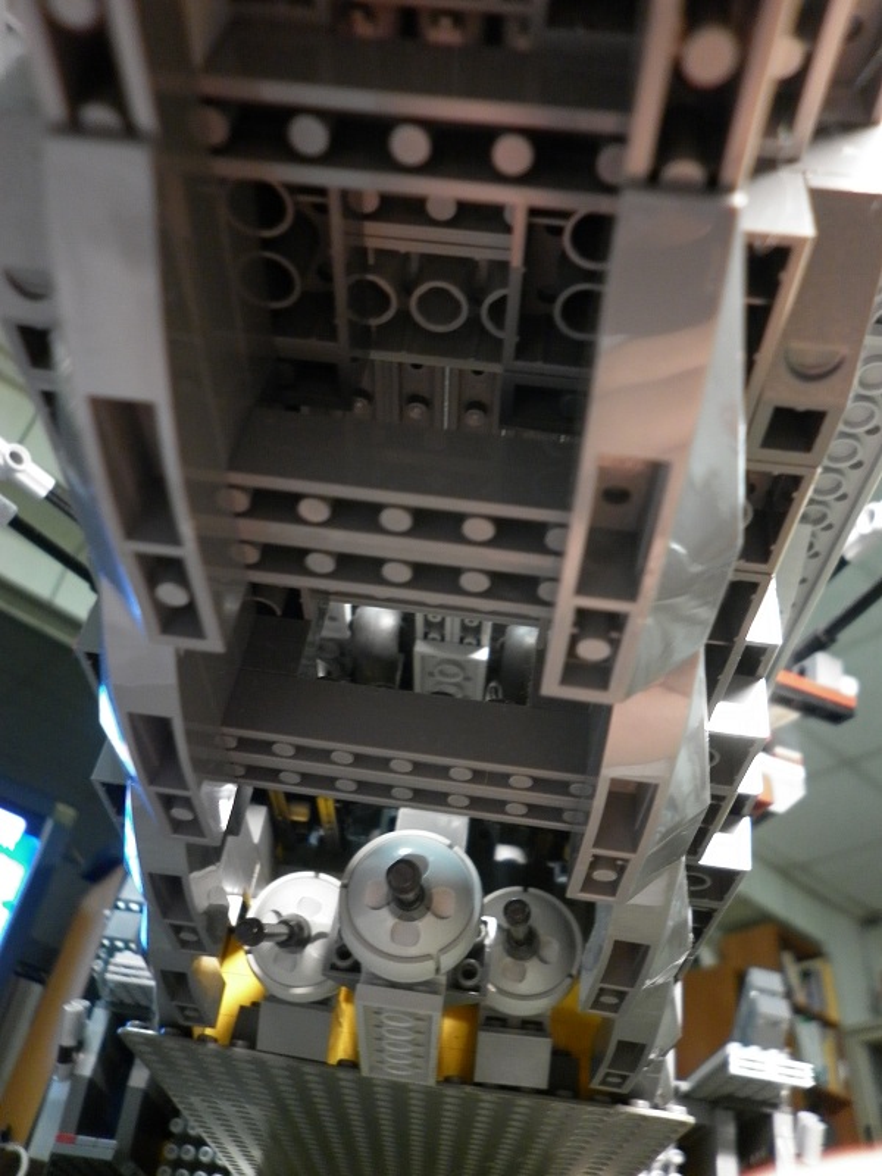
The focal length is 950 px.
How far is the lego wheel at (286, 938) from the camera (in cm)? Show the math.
Edge pixels: (292, 873), (292, 1004)
Physical span ≈ 2.8 cm
Span in pixels = 1004 - 873 = 131 px
Distance = focal length · physical span / span in pixels = 950 · 2.8 / 131 = 20.3 cm
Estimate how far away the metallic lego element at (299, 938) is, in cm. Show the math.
Edge pixels: (297, 872), (297, 1004)
Physical span ≈ 2.9 cm
Span in pixels = 1004 - 872 = 132 px
Distance = focal length · physical span / span in pixels = 950 · 2.9 / 132 = 20.9 cm
